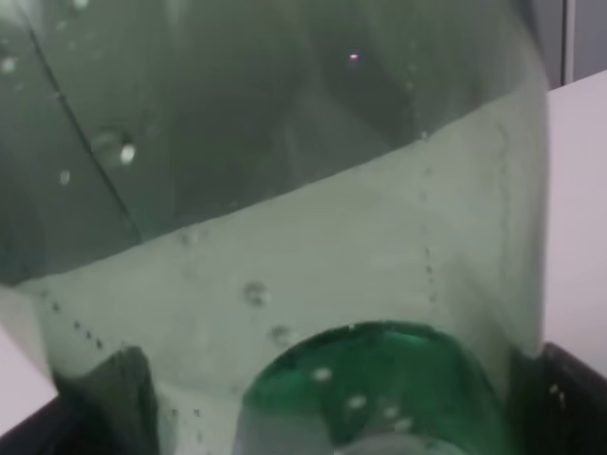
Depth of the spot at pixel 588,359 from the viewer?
193 mm
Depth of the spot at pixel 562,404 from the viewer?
100 mm
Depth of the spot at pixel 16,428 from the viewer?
92 mm
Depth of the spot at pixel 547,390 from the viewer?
105 mm
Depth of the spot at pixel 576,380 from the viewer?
99 mm
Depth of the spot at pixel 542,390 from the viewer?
107 mm
